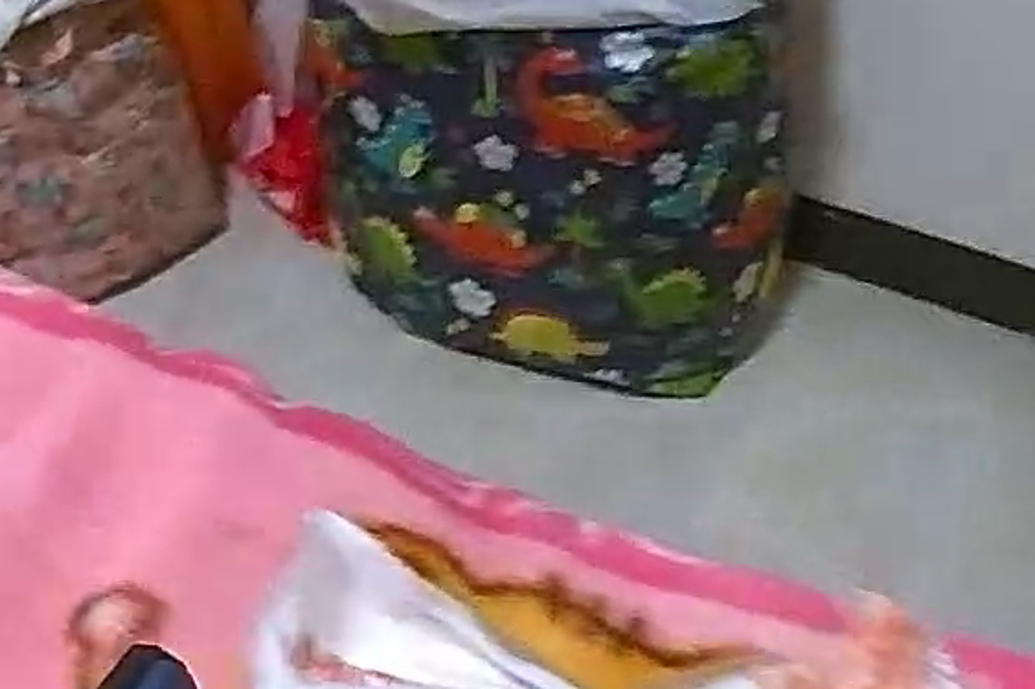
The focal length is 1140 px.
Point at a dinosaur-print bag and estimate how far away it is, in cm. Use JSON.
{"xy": [539, 197], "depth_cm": 107.2}
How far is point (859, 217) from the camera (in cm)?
148.3
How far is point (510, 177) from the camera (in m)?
1.067
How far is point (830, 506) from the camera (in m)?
1.151
